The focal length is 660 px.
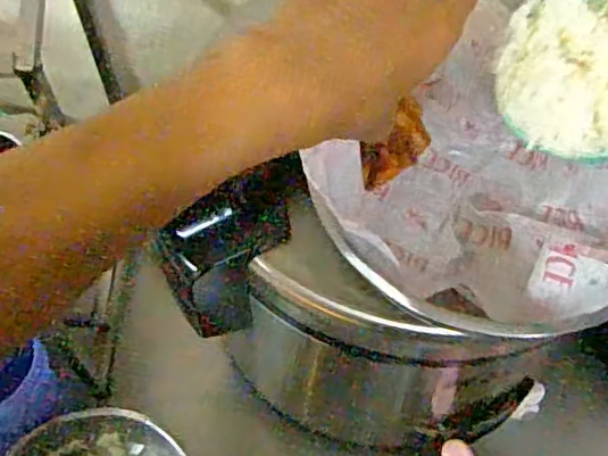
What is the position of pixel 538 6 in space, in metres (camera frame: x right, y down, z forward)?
(0.120, -0.113, 0.345)

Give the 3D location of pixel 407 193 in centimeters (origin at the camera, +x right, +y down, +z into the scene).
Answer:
(7.1, -2.2, 45.5)

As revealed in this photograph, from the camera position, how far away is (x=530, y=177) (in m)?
0.464

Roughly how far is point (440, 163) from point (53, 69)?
43.7cm

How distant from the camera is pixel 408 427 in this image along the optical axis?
65.3 cm

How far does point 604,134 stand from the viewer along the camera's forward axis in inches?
12.11

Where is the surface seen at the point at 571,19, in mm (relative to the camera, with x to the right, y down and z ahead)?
(133, -103, 334)

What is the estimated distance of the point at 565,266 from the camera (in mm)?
354

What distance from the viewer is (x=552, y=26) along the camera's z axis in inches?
13.26

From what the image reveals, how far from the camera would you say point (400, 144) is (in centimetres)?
41.0

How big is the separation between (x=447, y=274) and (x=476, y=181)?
0.277ft

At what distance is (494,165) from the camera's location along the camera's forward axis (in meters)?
0.476

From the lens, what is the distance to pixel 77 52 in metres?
0.712

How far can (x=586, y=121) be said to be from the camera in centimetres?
31.1

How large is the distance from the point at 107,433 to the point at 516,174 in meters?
0.502
